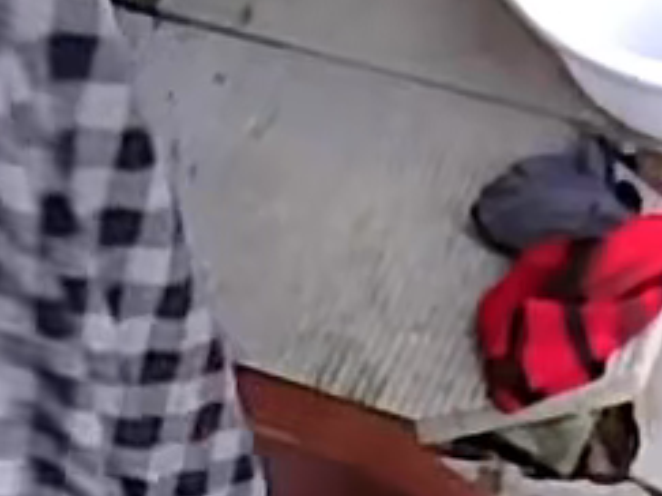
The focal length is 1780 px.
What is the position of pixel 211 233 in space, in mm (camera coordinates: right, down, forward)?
(-97, -12, 1429)

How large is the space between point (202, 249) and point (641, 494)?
0.395 meters

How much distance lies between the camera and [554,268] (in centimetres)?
126.9

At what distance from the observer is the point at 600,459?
4.591 ft

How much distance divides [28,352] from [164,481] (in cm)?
15.4

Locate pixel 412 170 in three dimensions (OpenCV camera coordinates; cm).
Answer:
(6.7, -6.4, 146.7)

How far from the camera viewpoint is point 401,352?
4.473 feet

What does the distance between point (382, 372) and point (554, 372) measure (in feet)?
0.441

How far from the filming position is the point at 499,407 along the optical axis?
1335mm

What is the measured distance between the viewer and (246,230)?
1.440 m

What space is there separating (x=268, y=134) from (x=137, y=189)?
2.963ft

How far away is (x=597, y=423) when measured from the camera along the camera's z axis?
4.586 feet

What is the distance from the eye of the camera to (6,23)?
486mm

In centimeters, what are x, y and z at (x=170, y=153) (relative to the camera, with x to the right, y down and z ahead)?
(-13.4, -7.8, 148.1)

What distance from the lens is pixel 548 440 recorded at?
1.396 m

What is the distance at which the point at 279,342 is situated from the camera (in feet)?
4.592

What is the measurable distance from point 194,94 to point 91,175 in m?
0.962
